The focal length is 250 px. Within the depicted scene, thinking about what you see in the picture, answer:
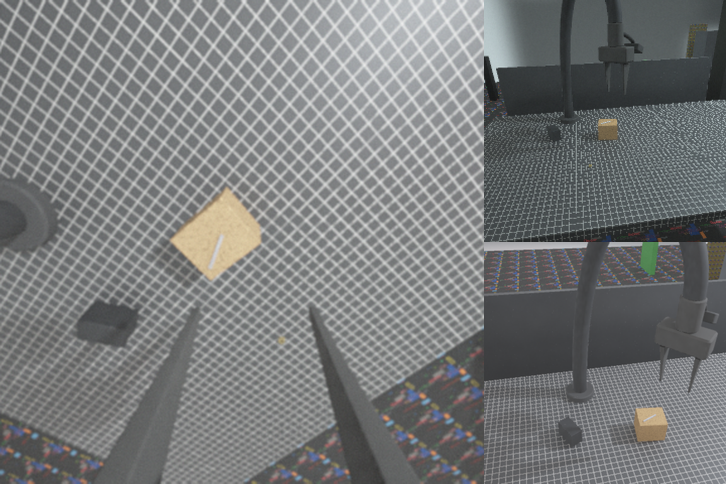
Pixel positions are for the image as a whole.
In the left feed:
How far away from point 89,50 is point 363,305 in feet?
1.505

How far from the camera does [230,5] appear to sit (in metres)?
0.248

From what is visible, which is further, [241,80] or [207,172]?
[207,172]

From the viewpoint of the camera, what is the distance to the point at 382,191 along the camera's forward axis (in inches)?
12.01

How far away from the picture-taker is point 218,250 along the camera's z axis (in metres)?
0.277

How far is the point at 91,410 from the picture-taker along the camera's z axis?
480 mm

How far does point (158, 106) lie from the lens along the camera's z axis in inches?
11.22

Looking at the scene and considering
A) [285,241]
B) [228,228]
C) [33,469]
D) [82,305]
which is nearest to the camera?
[228,228]

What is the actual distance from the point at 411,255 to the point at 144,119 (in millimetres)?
379

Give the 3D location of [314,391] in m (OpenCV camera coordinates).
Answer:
(0.130, 0.264, 0.441)

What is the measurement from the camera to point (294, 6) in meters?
0.244

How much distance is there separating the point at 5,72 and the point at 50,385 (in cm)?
46.7

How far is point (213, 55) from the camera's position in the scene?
0.867ft

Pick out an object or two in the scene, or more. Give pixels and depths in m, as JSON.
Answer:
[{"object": "box", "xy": [209, 231], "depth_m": 0.271}]

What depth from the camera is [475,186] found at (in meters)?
0.296

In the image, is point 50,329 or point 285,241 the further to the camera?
point 50,329

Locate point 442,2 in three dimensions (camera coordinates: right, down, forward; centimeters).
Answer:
(19.7, -23.5, 23.5)

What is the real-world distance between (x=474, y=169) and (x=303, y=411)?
0.467m
